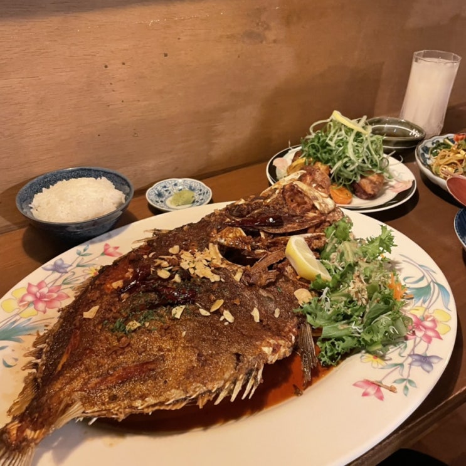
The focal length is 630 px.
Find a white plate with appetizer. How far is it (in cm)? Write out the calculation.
Position in the image: (349, 165)
Edges: (287, 147), (415, 190)
Span in pixels = sqrt((415 - 287)**2 + (190 - 147)**2) = 135 px
Physical span ~ 18.1 cm
Depth = focal length * physical span / span in pixels = 630 * 18.1 / 135 = 84.5 cm
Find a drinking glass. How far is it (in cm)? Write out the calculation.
Position in the image: (429, 89)
Edges: (426, 137), (438, 50)
Span in pixels = sqrt((438 - 426)**2 + (137 - 50)**2) = 88 px
Physical span ~ 13.5 cm
Depth = focal length * physical span / span in pixels = 630 * 13.5 / 88 = 96.6 cm
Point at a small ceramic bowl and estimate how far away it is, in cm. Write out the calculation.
Position in the image: (74, 227)
Edges: (16, 206), (130, 199)
Span in pixels = sqrt((130 - 16)**2 + (206 - 199)**2) = 114 px
Physical span ~ 13.1 cm
Depth = focal length * physical span / span in pixels = 630 * 13.1 / 114 = 72.4 cm
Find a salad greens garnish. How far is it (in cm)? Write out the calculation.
Position in the image: (357, 296)
Edges: (350, 221), (355, 350)
Span in pixels = sqrt((355 - 350)**2 + (350 - 221)**2) = 129 px
Physical span ~ 13.1 cm
Depth = focal length * physical span / span in pixels = 630 * 13.1 / 129 = 64.0 cm
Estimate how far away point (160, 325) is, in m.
0.581
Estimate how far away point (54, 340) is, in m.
0.590
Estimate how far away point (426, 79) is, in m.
0.947
